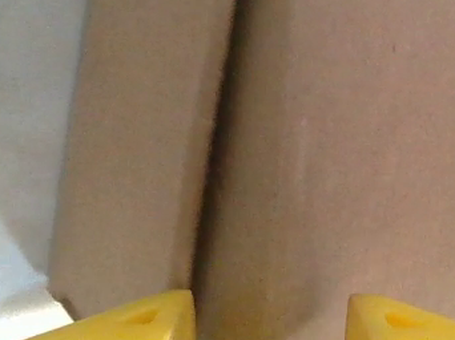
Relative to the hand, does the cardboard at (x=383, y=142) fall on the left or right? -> right
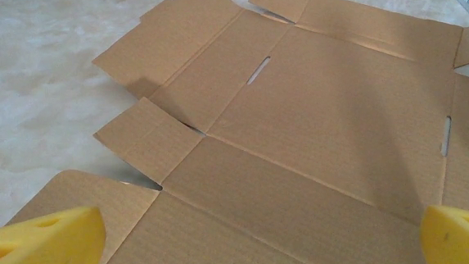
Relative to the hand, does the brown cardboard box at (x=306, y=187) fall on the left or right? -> right
